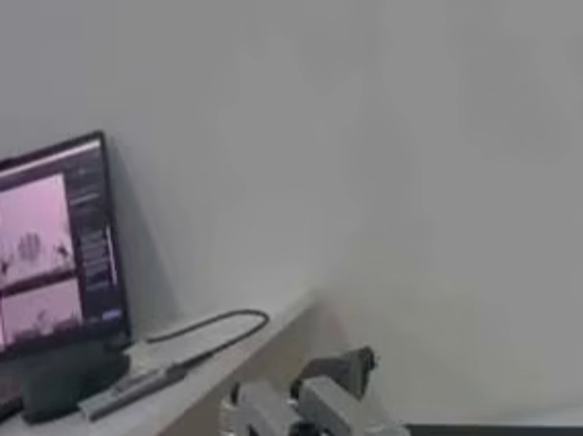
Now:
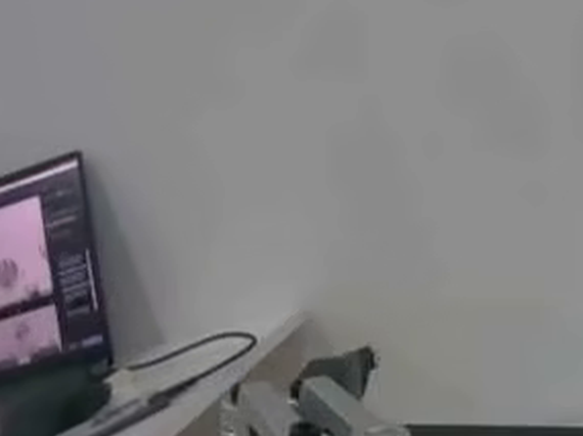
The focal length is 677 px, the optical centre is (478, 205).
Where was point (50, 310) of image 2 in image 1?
[72, 283]
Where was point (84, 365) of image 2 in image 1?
[104, 337]
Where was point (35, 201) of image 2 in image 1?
[59, 178]
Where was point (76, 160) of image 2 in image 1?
[99, 140]
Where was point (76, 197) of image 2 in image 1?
[98, 175]
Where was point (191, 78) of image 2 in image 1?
[211, 63]
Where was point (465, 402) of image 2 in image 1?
[468, 384]
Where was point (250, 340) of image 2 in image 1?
[263, 318]
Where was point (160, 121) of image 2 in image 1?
[180, 104]
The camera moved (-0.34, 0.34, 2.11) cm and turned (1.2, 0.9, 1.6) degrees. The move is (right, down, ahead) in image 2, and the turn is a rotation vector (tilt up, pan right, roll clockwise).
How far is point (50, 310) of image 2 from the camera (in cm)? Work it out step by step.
Match in image 1: (72, 283)
Lens distortion: small
Without the rotation = (72, 283) rotated by (-1.2, -0.9, -1.6) degrees = (59, 310)
Shift in x = 59 - 50 = 9 px, too small to triangulate
Estimated depth ≈ 77.6 cm
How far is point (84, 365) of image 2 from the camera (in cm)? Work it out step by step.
Match in image 1: (104, 337)
Lens distortion: small
Without the rotation = (104, 337) rotated by (-1.2, -0.9, -1.6) degrees = (92, 364)
Shift in x = 92 - 84 = 8 px, too small to triangulate
Estimated depth ≈ 75.3 cm
